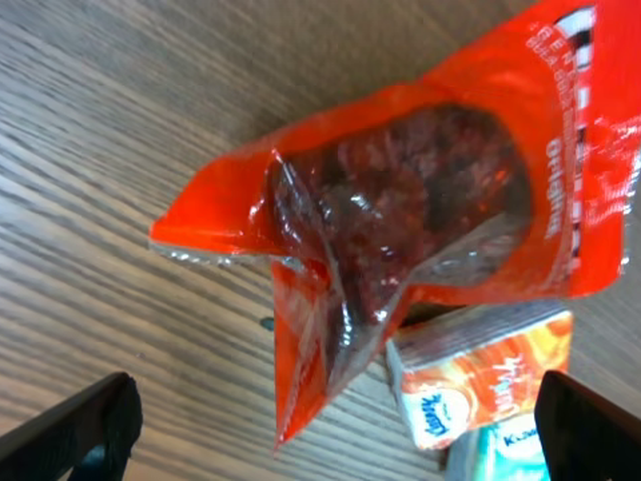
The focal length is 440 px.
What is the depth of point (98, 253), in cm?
14.4
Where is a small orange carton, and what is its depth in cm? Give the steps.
Location: (473, 358)
Edges: (396, 396), (571, 339)
Size in the image = sqrt((571 - 396)^2 + (396 - 339)^2) = 184 px
True size: about 7.5 cm
Distance = focal length * true size / size in the image = 440 * 7.5 / 184 = 17.9 cm
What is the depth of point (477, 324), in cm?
17.0
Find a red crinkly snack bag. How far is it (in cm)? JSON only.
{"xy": [440, 194], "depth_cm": 11.3}
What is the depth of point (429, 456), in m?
0.235
